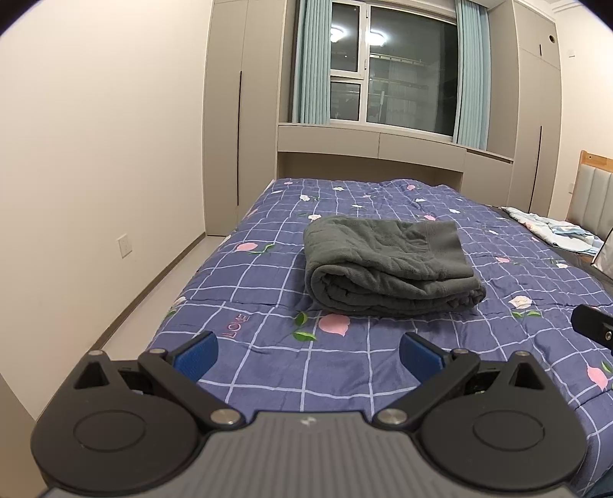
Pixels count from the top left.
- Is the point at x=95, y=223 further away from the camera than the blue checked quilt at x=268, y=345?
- Yes.
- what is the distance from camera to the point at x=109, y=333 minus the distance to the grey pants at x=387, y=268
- About 0.652 m.
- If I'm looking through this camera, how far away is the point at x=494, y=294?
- About 0.450 m.
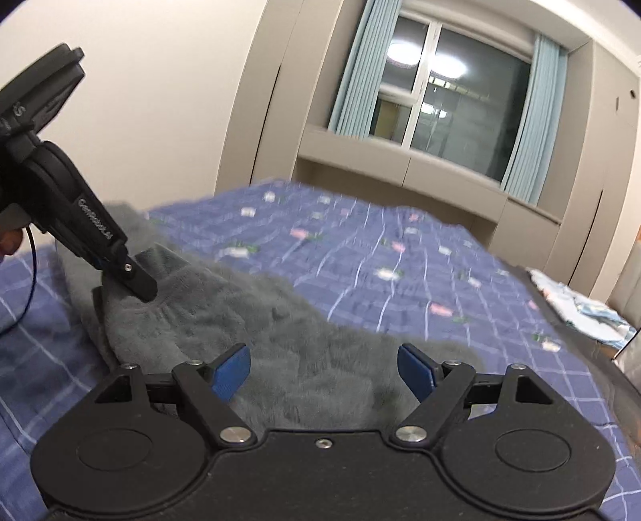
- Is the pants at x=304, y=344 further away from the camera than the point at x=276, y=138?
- No.
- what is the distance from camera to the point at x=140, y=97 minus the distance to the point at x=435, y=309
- About 0.547 m.
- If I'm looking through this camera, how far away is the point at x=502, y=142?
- About 2.084 m.
